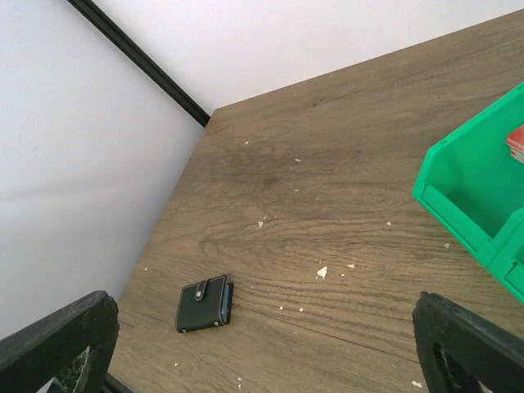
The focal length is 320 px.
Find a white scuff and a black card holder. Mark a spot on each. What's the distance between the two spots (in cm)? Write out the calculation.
White scuff: at (322, 272), depth ≈ 44.4 cm
Black card holder: at (205, 303), depth ≈ 52.1 cm
Offset across the image ≈ 19.0 cm
Depth offset = 52.1 − 44.4 = 7.7 cm
Straight-line distance = √(offset across the image² + depth offset²) = √(19.0² + 7.7²) = 20.5 cm
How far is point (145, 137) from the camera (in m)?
0.86
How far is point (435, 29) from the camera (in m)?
0.55
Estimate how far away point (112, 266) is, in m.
0.78
